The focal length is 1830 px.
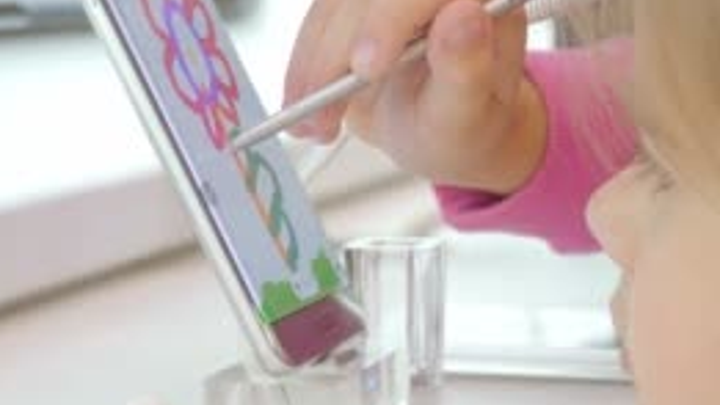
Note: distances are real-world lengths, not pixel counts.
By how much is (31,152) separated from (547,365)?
1.20 ft

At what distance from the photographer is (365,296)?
0.63 m

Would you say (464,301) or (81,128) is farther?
(81,128)

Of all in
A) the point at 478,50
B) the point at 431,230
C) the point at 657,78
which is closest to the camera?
the point at 657,78

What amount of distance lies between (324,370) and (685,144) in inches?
5.0

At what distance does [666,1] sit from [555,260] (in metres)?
0.42

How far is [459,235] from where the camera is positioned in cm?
98

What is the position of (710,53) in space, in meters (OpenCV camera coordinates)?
(0.09, -0.04, 0.48)

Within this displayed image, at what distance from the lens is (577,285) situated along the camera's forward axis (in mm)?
835

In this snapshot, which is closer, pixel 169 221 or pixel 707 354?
pixel 707 354

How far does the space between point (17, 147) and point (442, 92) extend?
1.02ft

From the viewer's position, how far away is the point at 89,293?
83 centimetres

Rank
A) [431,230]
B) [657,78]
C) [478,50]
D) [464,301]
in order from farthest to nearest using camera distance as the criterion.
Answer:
1. [431,230]
2. [464,301]
3. [478,50]
4. [657,78]

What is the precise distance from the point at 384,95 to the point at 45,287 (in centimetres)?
18

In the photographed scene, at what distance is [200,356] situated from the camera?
698 millimetres

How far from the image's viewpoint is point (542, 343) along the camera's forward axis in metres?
0.68

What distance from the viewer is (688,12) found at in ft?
1.59

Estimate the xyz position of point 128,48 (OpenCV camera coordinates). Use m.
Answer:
(-0.07, -0.04, 0.53)

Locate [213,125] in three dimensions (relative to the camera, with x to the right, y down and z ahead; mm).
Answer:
(-45, -24, 565)

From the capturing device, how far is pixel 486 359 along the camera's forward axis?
654 mm

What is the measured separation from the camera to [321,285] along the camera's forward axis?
0.59 meters

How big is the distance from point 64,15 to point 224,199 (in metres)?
0.52

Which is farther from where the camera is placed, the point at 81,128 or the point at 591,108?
the point at 81,128
